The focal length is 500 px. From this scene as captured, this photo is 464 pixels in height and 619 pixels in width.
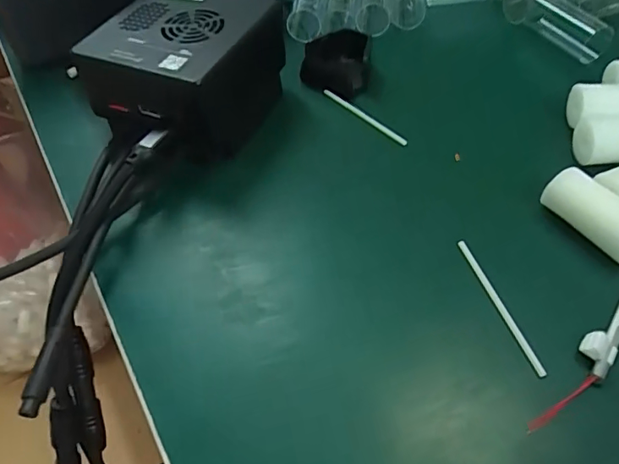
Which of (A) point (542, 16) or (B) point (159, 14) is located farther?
(A) point (542, 16)

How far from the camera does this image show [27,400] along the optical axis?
0.160 m

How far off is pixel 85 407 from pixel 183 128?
13.1 cm

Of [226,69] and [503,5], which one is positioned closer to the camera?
[226,69]

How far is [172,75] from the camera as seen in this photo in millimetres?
216

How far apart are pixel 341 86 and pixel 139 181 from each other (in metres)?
0.122

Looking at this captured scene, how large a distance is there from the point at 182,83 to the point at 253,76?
0.044 metres

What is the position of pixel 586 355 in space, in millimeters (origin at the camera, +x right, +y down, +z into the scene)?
(95, 42, 171)

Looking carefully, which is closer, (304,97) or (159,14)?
(159,14)

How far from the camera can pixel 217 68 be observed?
22.2cm

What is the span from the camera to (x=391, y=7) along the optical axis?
0.319m

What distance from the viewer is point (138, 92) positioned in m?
0.228

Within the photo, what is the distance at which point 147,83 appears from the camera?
22.2cm

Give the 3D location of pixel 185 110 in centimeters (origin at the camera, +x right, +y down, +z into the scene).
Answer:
(-5.7, -5.5, 22.7)

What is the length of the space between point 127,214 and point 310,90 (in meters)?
0.121

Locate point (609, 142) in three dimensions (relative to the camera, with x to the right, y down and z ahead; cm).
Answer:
(13.3, -4.0, 22.1)

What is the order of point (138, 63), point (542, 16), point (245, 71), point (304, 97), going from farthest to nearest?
1. point (542, 16)
2. point (304, 97)
3. point (245, 71)
4. point (138, 63)

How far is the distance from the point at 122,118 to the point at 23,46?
0.110 meters

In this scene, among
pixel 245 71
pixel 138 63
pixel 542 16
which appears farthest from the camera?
pixel 542 16

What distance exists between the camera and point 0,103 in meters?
0.778

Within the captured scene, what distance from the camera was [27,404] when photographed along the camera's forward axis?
0.161 meters

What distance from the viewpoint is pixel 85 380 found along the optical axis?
21.5 centimetres

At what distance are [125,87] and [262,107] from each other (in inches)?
2.78
